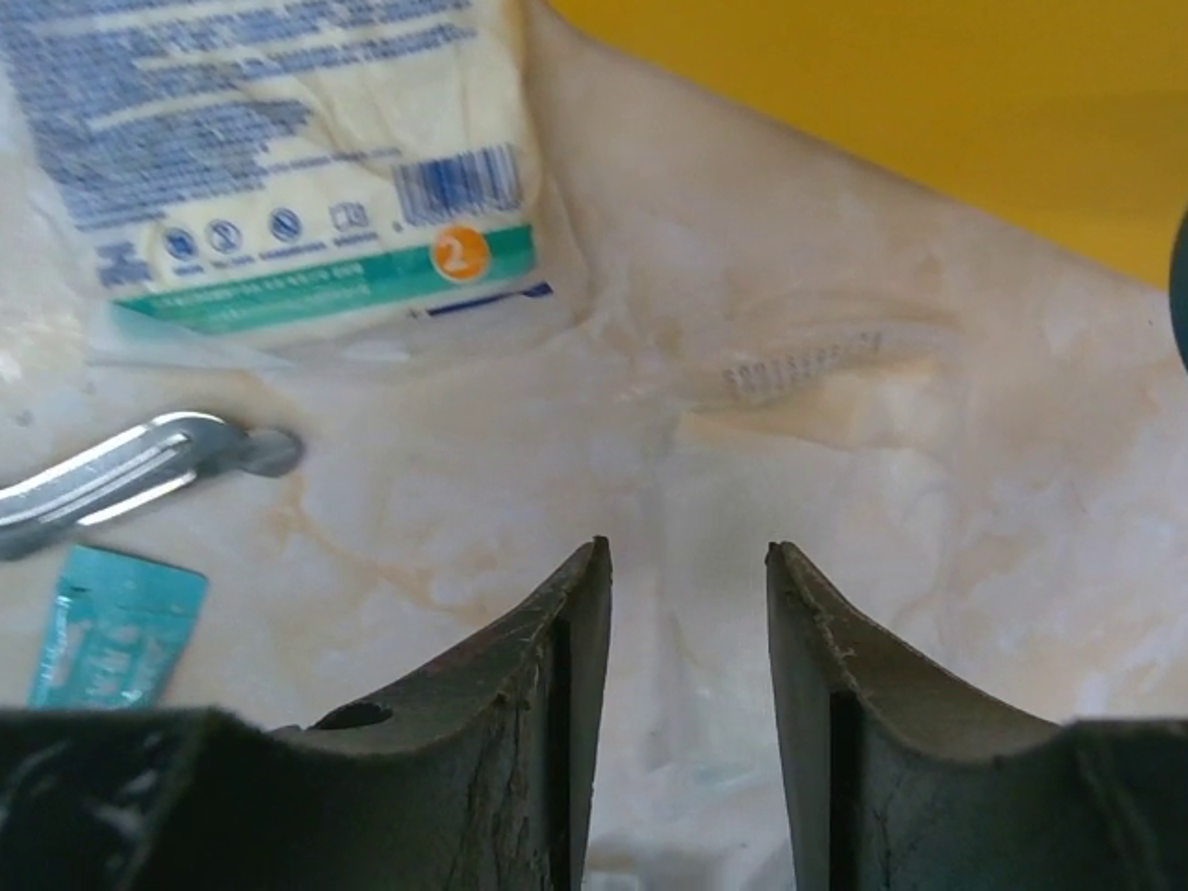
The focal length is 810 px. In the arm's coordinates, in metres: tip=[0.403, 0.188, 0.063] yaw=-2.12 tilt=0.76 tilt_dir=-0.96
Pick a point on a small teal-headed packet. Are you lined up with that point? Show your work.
Small teal-headed packet: at (127, 602)
Going straight down, the gripper lands at: (623, 504)
Error right in the picture ≈ -0.101 m
Error up in the picture ≈ -0.013 m
Picture right, in the arm's axes = (cos(yaw), sin(yaw)) = (cos(-2.12), sin(-2.12)) = (-0.522, -0.853)
Picture up, in the arm's axes = (-sin(yaw), cos(yaw)) = (0.853, -0.522)
Move = error right × picture right + error up × picture up = -0.101 × (-0.522, -0.853) + (-0.013) × (0.853, -0.522) = (0.042, 0.093) m
New position = tip + move = (0.403, 0.188) + (0.042, 0.093) = (0.445, 0.281) m
Length of the move = √(0.042² + 0.093²) = 0.102 m
Lined up (within 0.02 m)? 0.102 ≥ 0.02, so no
